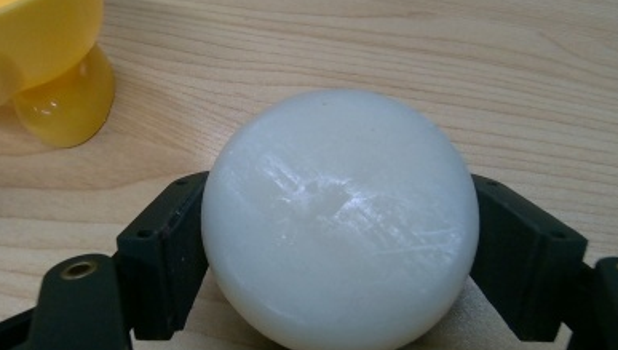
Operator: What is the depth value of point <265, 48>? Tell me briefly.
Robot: Point <265, 48> appears at a camera distance of 14.9 cm.
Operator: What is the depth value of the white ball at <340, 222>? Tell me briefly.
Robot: The white ball at <340, 222> appears at a camera distance of 6.9 cm.
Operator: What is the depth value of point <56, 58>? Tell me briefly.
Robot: Point <56, 58> appears at a camera distance of 9.7 cm.
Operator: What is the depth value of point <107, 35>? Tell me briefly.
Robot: Point <107, 35> appears at a camera distance of 15.4 cm.
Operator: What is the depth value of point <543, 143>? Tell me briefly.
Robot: Point <543, 143> appears at a camera distance of 12.6 cm.
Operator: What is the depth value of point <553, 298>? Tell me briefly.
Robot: Point <553, 298> appears at a camera distance of 6.8 cm.
